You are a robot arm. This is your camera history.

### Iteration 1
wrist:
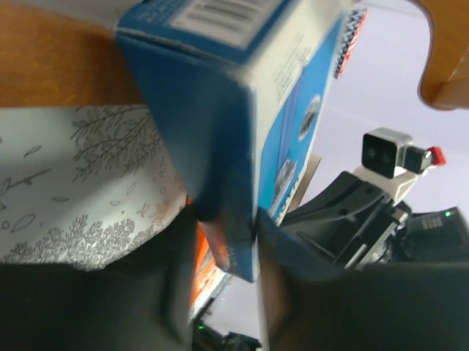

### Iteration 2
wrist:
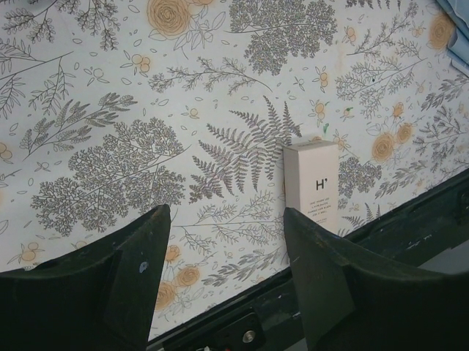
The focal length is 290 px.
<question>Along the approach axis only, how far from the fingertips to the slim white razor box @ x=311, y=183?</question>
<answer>Around 12.5 cm forward.</answer>
